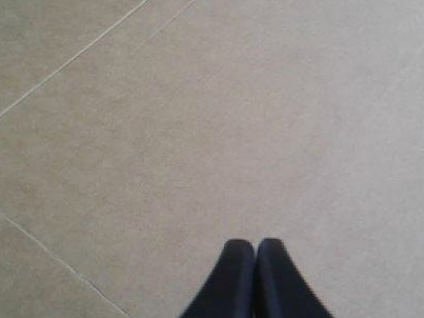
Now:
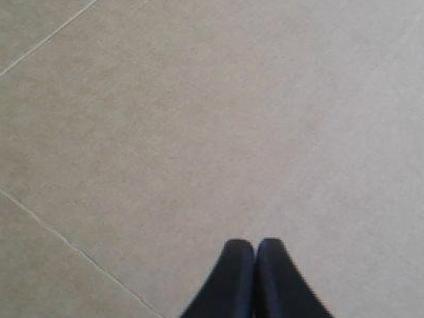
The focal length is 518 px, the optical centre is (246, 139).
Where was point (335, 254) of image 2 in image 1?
[339, 285]
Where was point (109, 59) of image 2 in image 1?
[118, 90]
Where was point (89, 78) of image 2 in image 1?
[98, 109]
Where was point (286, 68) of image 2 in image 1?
[290, 100]
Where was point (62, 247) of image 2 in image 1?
[69, 277]
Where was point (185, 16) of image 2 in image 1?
[192, 48]
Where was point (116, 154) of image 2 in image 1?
[123, 184]
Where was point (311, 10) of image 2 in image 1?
[315, 42]
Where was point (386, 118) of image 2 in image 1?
[389, 149]
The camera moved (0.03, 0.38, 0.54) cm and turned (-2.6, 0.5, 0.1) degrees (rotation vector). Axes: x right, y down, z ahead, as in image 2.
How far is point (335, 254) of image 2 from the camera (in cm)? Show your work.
In image 1: (339, 285)
Lens distortion: small
Without the rotation = (339, 285) rotated by (2.6, -0.5, -0.1) degrees = (334, 260)
Shift in y = 260 - 254 = 6 px, too small to triangulate
Depth ~ 25.6 cm
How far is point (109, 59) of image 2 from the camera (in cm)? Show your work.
In image 1: (118, 90)
Lens distortion: small
Without the rotation = (118, 90) rotated by (2.6, -0.5, -0.1) degrees = (112, 66)
Shift in y = 66 - 59 = 7 px, too small to triangulate
Depth ~ 32.1 cm
